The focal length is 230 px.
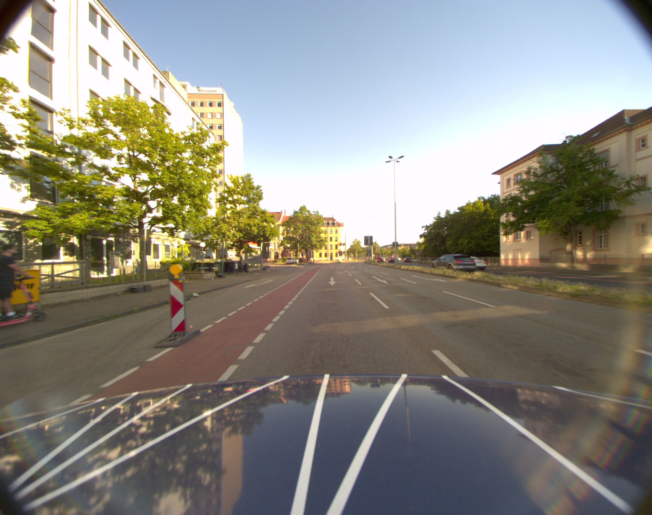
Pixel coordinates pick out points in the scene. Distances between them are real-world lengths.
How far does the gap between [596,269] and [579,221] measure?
15.3 ft

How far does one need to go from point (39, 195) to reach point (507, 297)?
24.5m

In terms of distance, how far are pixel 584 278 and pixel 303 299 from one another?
65.5 feet

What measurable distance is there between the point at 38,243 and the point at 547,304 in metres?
22.4

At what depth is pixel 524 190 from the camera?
22764 mm

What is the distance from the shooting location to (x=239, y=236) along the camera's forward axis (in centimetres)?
2305

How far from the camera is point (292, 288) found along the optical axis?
12.8 m

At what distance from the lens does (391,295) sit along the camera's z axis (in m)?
9.63

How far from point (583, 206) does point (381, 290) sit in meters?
26.1

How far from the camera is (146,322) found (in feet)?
21.6

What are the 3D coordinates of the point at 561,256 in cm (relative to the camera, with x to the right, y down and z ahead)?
(2582, -43, 2520)

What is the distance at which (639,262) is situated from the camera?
20.1m

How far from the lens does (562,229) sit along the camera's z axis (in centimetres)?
2359

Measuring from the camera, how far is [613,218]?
20401 millimetres

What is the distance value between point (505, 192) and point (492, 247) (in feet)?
29.5

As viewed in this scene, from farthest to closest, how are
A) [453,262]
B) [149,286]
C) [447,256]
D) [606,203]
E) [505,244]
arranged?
[447,256], [505,244], [606,203], [453,262], [149,286]

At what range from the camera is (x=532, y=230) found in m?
26.1

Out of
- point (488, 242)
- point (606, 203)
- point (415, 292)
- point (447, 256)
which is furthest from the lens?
point (447, 256)

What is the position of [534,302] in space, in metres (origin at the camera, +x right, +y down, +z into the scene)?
(6.81, 1.39, 7.52)

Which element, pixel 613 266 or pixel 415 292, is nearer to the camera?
pixel 415 292

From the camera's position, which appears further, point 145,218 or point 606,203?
point 606,203

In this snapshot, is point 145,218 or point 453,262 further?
point 453,262

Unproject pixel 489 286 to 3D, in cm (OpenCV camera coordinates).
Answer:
(785, 129, 1110)
